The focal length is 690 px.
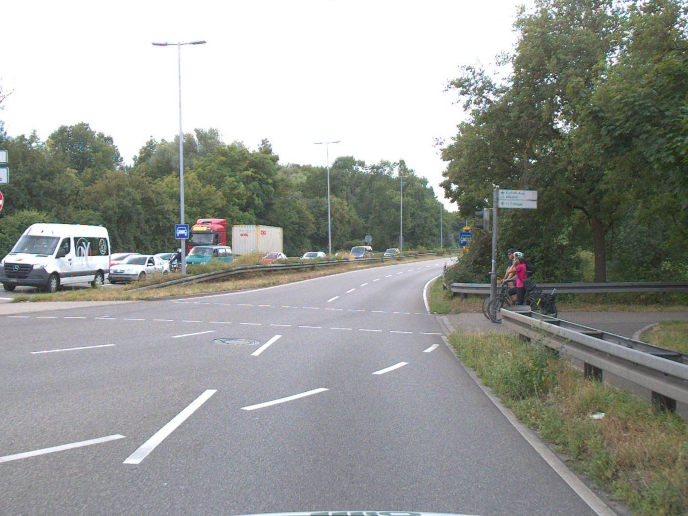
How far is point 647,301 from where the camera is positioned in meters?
24.1

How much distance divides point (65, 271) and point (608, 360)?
2448cm

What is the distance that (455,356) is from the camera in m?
11.9

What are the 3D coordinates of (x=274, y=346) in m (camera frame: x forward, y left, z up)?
(12.37, 1.23, -1.50)

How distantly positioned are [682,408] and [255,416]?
156 inches

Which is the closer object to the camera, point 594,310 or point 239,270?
point 594,310

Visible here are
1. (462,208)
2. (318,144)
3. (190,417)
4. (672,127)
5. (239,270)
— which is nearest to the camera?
(190,417)

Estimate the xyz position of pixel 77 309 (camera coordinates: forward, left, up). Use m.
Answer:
(18.85, 7.29, -1.34)

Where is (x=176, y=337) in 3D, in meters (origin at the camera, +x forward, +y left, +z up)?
(12.99, 3.15, -1.42)

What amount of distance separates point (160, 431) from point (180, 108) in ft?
83.5

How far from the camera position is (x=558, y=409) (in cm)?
654

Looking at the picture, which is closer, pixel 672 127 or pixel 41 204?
pixel 672 127

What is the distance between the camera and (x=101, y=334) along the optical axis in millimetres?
13238

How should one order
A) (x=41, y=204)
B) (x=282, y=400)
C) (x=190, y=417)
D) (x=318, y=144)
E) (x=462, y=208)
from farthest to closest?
(x=318, y=144) → (x=41, y=204) → (x=462, y=208) → (x=282, y=400) → (x=190, y=417)

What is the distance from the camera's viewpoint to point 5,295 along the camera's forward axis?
2520 cm

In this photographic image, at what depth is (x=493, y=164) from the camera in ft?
75.7

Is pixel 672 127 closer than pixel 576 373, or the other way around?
pixel 576 373

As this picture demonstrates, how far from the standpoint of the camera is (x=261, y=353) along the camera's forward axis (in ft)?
37.0

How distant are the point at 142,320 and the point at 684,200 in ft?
39.0

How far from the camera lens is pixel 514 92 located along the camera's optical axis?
2219 cm

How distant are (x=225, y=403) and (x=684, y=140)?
387 inches

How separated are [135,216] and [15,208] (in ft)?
32.1

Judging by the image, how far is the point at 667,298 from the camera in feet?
72.9
